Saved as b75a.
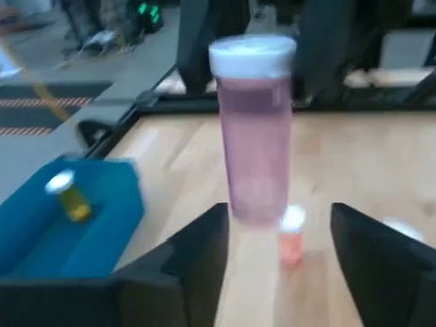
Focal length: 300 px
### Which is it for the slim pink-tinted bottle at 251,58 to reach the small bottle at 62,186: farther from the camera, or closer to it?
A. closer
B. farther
B

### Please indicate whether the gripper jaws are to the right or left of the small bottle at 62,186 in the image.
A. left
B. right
B

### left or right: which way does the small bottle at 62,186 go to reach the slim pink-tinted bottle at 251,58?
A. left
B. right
B

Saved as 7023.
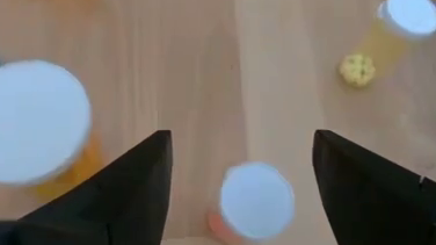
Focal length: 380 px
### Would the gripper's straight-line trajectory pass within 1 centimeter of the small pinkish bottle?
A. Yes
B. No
B

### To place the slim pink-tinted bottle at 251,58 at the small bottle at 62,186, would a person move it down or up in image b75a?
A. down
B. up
A

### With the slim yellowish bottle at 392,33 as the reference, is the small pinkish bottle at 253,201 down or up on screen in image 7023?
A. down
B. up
A

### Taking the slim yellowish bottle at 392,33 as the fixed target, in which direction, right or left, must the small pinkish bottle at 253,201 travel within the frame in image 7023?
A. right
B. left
A

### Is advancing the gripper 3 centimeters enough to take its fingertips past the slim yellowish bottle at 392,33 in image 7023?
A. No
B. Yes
A

